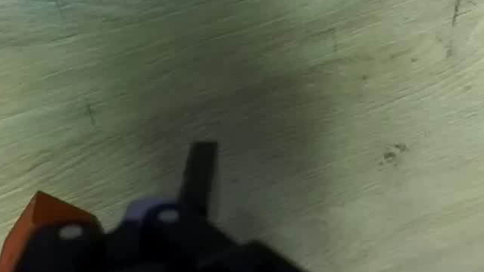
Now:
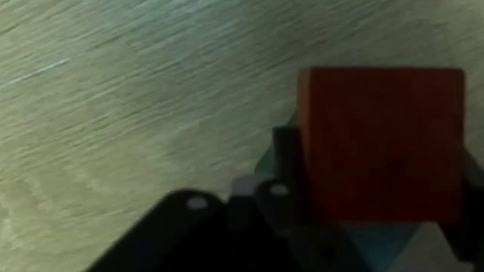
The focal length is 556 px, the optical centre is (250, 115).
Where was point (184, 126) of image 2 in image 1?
out of view
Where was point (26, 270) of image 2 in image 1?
out of view
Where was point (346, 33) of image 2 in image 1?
[273, 224]
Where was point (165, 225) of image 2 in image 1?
on the gripper
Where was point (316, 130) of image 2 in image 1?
moved
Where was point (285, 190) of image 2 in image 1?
on the gripper
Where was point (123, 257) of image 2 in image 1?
on the gripper
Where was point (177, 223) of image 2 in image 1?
on the gripper
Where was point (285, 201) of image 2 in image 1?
on the gripper
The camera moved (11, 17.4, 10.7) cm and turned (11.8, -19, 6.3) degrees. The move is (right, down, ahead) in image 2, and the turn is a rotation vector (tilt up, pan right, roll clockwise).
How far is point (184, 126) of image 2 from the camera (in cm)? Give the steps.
Same point in image 1: out of view, so can't triangulate
Estimated depth ≈ 23.1 cm
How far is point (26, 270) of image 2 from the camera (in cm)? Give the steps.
Same point in image 1: out of view, so can't triangulate
Estimated depth ≈ 24.1 cm
